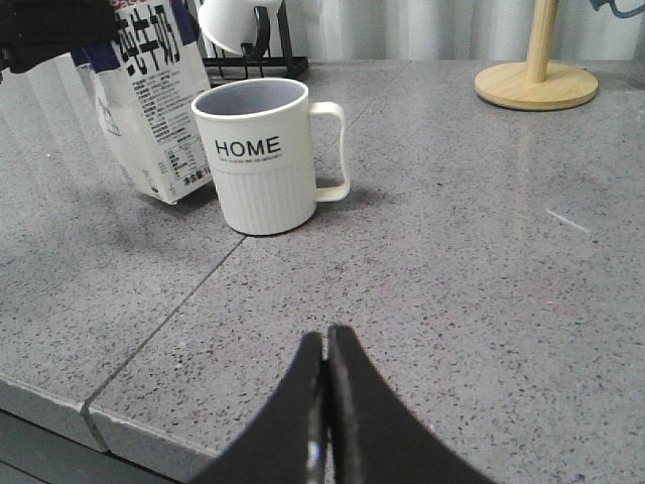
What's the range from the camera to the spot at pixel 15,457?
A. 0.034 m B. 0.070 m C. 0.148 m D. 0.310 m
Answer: D.
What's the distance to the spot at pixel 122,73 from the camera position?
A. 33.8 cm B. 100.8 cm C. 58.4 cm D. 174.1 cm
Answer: A.
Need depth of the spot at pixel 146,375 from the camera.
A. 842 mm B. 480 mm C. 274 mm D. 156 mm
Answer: C.
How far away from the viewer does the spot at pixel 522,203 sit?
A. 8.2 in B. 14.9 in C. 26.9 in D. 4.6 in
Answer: B.
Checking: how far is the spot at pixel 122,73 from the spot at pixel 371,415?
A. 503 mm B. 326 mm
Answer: B.
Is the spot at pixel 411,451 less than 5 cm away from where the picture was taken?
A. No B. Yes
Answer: A.
